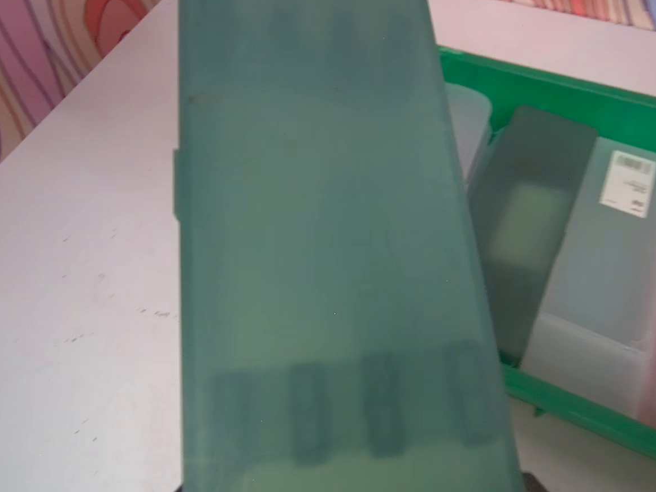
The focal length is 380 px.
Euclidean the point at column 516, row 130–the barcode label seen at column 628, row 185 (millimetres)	99
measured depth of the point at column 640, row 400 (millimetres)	216
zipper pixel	zipper not visible
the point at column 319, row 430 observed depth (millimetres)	85
